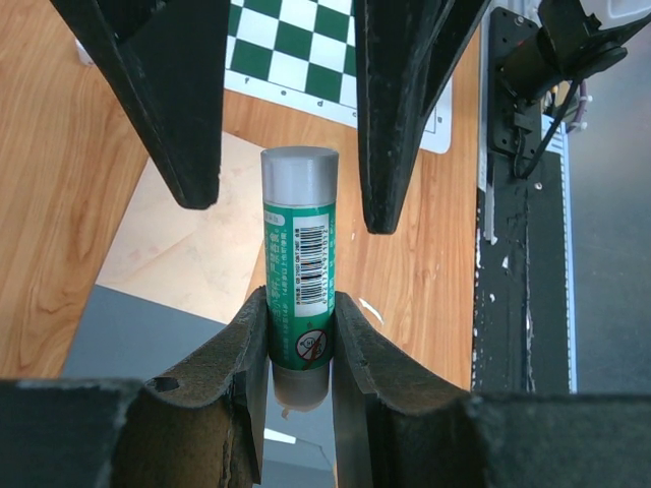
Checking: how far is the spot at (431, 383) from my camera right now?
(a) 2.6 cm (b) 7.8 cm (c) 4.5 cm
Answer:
(b)
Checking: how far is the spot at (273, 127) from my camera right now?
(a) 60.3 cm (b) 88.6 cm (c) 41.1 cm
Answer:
(c)
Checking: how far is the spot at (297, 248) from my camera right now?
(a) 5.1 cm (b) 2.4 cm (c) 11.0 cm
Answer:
(c)
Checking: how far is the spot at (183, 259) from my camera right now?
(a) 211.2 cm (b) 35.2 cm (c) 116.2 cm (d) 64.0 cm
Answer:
(b)
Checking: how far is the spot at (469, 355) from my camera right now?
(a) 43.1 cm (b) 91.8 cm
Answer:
(a)
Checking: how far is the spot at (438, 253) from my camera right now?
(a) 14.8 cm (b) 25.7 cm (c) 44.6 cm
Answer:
(c)
